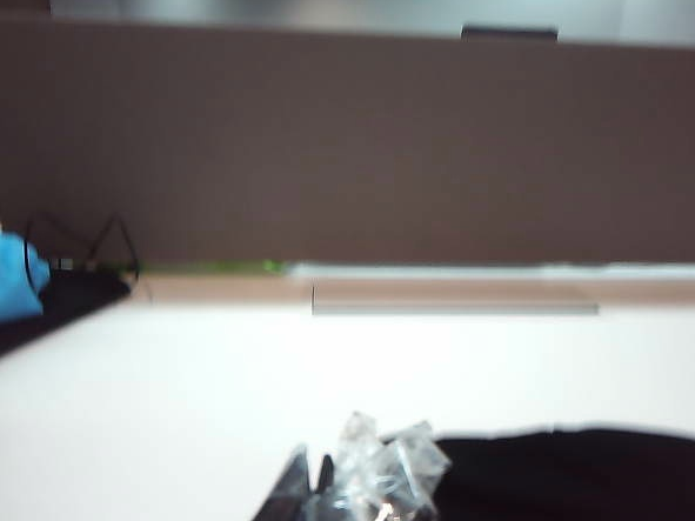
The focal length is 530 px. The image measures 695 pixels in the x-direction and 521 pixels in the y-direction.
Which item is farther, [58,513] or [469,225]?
[469,225]

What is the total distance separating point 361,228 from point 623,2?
2896mm

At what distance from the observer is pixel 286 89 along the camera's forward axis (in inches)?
26.55

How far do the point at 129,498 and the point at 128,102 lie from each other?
1.583ft

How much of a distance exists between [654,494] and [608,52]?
552mm

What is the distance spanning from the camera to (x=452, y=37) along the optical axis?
0.66m

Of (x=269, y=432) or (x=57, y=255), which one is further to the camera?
(x=57, y=255)

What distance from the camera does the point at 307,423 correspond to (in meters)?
0.44

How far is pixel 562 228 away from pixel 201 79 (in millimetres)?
541

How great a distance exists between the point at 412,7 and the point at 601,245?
2.54 meters

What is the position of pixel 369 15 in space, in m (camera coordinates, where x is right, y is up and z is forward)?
(0.124, 1.345, 2.941)

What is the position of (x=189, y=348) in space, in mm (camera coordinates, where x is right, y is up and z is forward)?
(-165, -93, 567)

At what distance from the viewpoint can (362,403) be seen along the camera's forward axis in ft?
1.56

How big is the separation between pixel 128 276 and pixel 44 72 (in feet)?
0.90

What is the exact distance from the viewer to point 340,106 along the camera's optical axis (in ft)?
2.25

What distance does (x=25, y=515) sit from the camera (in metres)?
0.35

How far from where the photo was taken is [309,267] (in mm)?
809

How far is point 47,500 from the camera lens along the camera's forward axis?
36.1 centimetres

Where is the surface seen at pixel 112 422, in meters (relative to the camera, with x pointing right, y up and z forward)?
(-0.191, -0.132, 0.444)

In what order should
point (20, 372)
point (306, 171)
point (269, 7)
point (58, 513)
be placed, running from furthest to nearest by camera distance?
point (269, 7)
point (306, 171)
point (20, 372)
point (58, 513)

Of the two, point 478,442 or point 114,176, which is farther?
point 114,176

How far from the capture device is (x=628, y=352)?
0.58m

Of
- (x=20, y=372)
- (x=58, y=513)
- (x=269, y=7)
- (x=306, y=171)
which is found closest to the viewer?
(x=58, y=513)
